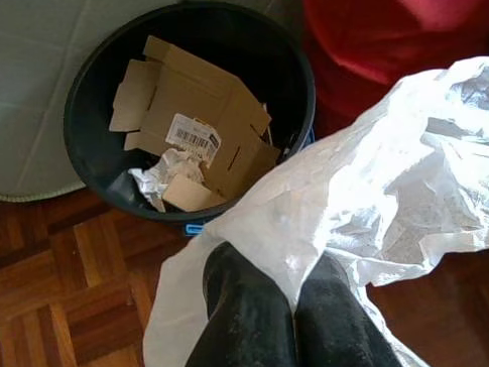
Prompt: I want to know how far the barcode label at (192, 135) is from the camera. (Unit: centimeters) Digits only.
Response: 61.1

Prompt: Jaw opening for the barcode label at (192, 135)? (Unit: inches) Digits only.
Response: 1.9

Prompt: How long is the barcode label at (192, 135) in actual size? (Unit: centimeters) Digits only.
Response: 7.6

